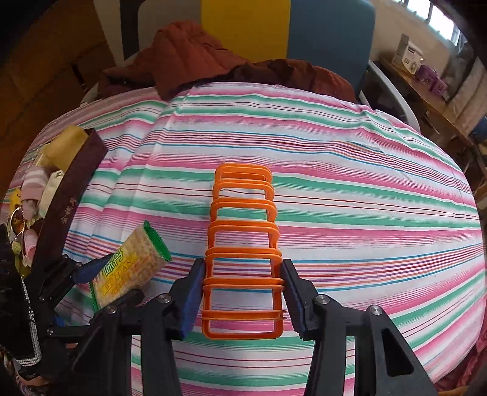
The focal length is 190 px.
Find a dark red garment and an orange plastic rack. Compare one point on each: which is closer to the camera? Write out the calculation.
Dark red garment: pixel (185, 57), depth ≈ 26.4 cm
Orange plastic rack: pixel (229, 175), depth ≈ 15.7 cm
Comparison: 15.7 < 26.4
Closer: orange plastic rack
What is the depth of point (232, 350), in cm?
14.3
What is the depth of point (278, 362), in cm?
13.6
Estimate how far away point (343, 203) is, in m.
0.21
